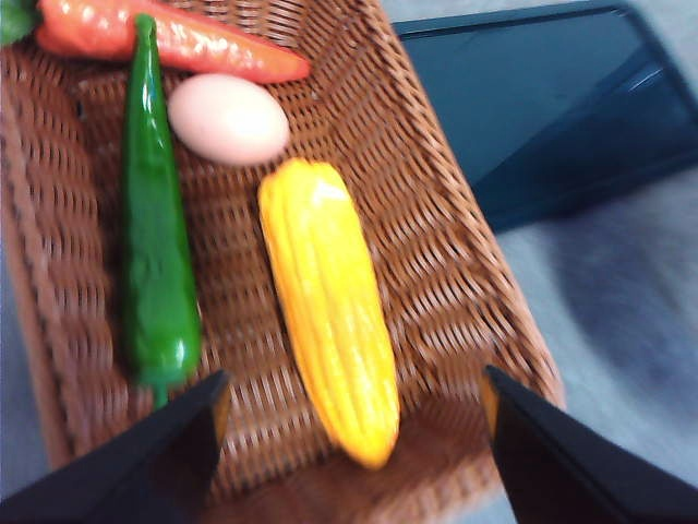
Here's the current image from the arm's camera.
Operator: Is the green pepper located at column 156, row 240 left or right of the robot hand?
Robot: left
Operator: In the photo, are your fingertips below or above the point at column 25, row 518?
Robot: above
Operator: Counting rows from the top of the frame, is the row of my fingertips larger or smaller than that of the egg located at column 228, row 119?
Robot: larger
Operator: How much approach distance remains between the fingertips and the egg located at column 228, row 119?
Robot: ~14.6 centimeters
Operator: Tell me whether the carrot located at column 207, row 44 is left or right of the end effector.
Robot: left
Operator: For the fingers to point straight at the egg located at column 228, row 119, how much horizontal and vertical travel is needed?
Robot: left: 6.4 centimeters, up: 5.2 centimeters
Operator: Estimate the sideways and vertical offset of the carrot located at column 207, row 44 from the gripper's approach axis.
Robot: left: 7.7 centimeters, up: 8.6 centimeters
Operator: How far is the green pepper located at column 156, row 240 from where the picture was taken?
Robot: ~22.3 centimeters
